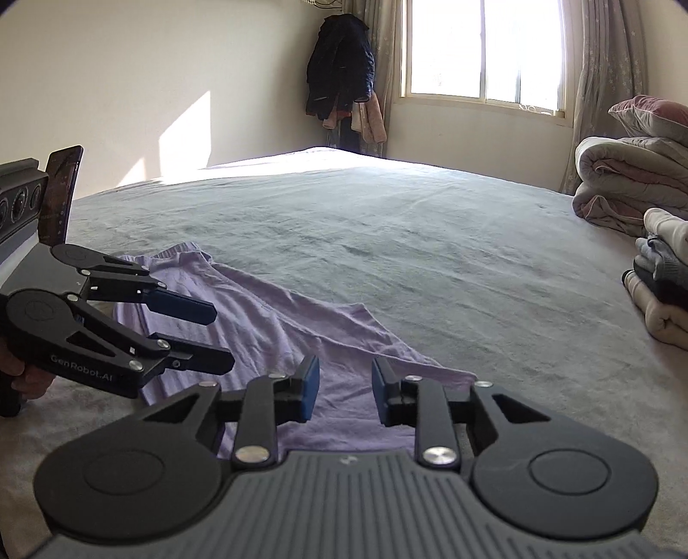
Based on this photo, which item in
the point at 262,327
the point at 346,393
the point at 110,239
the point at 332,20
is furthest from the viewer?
the point at 332,20

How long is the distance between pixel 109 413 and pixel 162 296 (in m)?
0.094

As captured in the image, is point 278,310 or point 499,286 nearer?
point 278,310

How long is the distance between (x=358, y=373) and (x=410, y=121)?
2.697 metres

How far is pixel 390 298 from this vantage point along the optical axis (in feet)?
1.065

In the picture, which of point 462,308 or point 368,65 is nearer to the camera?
point 462,308

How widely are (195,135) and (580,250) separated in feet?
6.838

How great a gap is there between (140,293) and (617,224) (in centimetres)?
105.9

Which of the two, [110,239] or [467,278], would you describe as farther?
[110,239]

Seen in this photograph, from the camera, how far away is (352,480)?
0.049 meters

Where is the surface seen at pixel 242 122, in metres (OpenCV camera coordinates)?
(-0.740, -1.169, 2.000)

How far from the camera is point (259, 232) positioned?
1.615ft

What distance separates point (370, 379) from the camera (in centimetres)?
21.2

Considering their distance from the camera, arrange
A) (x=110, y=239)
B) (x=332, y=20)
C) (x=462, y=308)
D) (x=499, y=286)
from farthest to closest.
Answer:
(x=332, y=20) > (x=110, y=239) > (x=499, y=286) > (x=462, y=308)

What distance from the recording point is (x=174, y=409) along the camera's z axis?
7.0 centimetres

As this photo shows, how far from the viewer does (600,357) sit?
0.747 feet

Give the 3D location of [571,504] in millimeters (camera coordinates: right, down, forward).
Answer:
(39, 38, 35)

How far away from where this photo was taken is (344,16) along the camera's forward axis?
2.022 metres

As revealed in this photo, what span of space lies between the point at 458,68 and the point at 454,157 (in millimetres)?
818

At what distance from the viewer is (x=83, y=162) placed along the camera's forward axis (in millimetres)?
1172

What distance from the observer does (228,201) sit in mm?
671

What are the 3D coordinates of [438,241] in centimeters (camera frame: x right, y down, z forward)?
(14.4, -6.8, 48.4)

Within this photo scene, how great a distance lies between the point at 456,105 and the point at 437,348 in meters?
2.568
